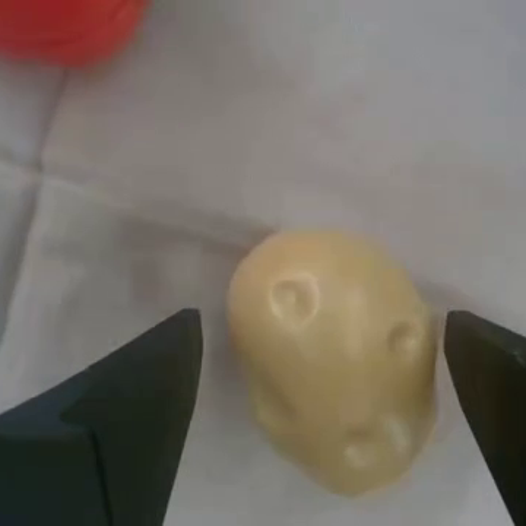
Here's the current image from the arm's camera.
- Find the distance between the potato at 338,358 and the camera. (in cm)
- Somewhere near 9.5 cm.
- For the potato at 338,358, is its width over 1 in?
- Yep.
